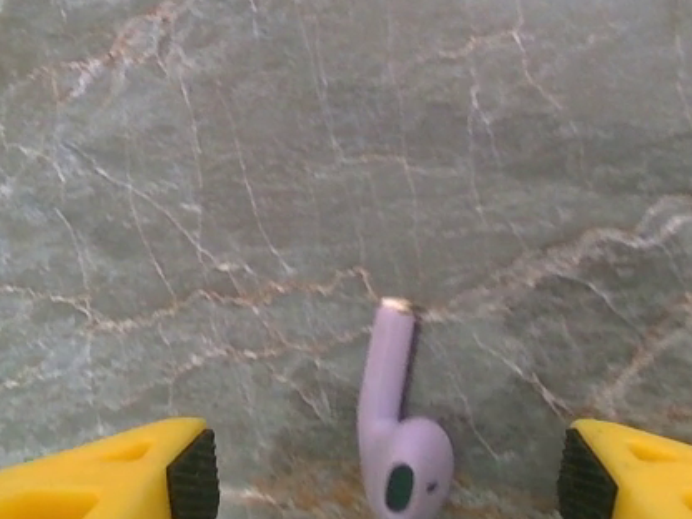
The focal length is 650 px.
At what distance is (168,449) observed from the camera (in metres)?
0.082

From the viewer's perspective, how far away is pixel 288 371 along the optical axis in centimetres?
11.2

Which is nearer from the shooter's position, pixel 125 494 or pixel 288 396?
pixel 125 494

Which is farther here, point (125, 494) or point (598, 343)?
point (598, 343)

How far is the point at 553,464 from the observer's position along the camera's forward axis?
9.7 centimetres

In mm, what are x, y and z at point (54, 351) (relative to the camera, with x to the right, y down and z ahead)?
(-56, 17, 129)

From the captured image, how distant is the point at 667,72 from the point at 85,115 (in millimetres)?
108

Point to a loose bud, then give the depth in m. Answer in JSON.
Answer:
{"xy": [395, 433], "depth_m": 0.097}

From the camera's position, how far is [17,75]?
0.453ft

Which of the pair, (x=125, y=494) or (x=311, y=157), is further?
(x=311, y=157)

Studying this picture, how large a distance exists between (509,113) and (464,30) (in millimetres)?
17

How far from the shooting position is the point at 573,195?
9.8cm

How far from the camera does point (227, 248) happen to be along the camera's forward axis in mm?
118

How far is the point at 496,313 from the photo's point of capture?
0.101 metres

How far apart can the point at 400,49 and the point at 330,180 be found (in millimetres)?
26

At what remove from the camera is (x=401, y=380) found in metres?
0.103

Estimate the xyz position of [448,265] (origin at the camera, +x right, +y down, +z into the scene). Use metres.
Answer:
(0.016, 0.001, 0.104)

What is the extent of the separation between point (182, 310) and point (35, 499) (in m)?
0.049
